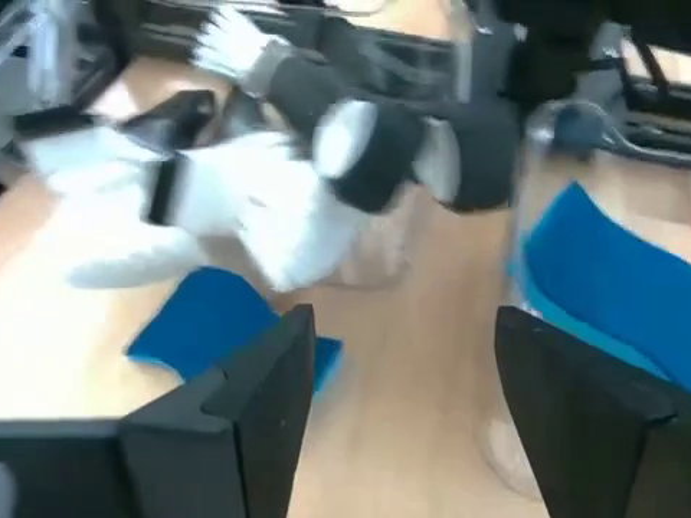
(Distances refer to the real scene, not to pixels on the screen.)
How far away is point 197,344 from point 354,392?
87 mm

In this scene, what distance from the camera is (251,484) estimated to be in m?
0.065

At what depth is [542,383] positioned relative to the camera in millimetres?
83

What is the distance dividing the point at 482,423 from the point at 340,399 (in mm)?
74

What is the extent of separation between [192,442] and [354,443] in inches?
7.88

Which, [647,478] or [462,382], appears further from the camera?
[462,382]

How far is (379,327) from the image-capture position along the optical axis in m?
0.268

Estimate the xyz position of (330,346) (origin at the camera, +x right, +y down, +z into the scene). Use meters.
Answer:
(-0.008, 0.047, 0.251)

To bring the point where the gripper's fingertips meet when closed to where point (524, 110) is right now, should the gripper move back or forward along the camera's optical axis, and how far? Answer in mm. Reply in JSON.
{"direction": "forward", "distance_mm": 91}

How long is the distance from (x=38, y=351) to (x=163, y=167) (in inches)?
7.01

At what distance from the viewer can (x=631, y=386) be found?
67 millimetres

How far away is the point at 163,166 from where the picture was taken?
0.494 ft

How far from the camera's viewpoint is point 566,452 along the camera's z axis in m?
0.076

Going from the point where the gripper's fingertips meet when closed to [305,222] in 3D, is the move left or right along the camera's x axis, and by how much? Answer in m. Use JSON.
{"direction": "left", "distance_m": 0.025}

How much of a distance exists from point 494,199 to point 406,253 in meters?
0.143

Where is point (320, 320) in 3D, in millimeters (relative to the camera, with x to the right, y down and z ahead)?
(-14, 35, 270)

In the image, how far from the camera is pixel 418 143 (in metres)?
0.145

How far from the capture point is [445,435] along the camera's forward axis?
0.234 metres

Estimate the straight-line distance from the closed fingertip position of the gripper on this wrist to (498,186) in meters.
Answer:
0.070

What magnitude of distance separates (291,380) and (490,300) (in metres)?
0.214

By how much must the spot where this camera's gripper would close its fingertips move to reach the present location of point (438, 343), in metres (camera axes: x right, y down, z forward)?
(0.039, 0.030, 0.152)

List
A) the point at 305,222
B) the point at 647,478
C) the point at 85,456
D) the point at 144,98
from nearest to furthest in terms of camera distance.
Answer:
the point at 85,456, the point at 647,478, the point at 305,222, the point at 144,98

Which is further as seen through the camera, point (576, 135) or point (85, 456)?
point (576, 135)

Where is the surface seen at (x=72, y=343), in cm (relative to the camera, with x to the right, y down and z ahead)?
(-15.4, 4.8, 26.5)

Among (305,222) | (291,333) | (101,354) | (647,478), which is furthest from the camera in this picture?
(101,354)

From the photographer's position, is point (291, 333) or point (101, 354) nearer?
point (291, 333)

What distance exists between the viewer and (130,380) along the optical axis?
25.2 cm
